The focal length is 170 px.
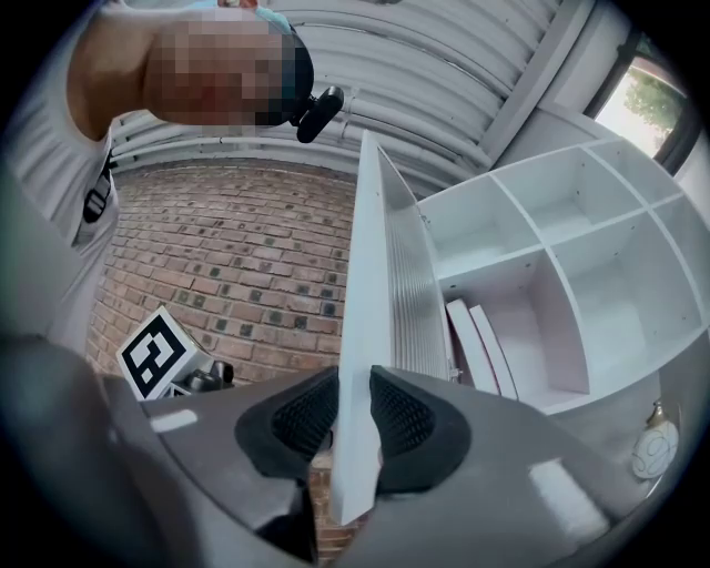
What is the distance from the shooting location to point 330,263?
2.137ft

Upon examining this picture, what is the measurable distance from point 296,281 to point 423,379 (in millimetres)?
561

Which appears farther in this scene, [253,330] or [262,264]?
[262,264]

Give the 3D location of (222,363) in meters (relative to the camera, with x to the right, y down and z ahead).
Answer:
(-0.137, 0.083, 0.134)

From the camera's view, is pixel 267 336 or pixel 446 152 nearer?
pixel 267 336

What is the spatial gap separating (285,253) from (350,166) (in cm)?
85.9

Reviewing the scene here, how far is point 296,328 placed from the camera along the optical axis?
0.50 meters

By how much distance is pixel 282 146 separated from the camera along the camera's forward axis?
0.90 meters

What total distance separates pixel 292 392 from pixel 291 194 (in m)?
0.95

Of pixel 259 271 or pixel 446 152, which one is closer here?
pixel 259 271

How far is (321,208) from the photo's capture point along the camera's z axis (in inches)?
31.49

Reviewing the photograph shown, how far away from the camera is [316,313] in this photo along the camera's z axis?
0.54 m

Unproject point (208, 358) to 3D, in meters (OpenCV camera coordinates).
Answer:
(-0.153, 0.079, 0.129)

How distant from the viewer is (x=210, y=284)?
483mm

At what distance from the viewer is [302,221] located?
2.376 feet

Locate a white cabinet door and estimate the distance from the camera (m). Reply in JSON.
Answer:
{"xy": [366, 322], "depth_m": 0.121}

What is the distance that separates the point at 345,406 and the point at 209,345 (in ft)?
1.81

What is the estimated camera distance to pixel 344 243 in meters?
0.72
